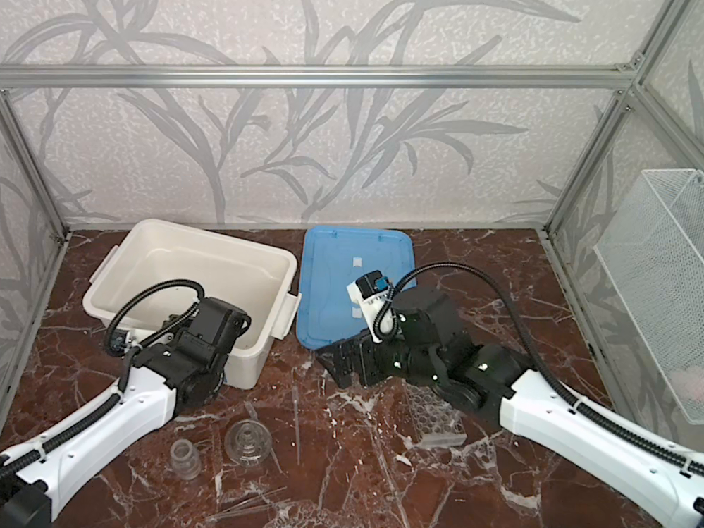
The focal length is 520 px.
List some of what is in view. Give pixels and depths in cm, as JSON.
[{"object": "small clear glass beaker", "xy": [184, 458], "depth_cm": 81.2}, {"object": "pink item in basket", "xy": [695, 383], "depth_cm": 73.9}, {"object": "clear glass alcohol lamp", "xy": [248, 442], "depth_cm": 84.7}]
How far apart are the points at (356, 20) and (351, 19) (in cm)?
1.1
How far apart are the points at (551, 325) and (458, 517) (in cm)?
46.0
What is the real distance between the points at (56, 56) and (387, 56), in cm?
60.8
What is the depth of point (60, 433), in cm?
47.4
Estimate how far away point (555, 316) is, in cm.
107.9
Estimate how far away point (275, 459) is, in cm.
88.3
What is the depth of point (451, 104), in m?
1.04
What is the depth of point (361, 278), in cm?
70.2
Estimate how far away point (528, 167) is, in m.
1.16
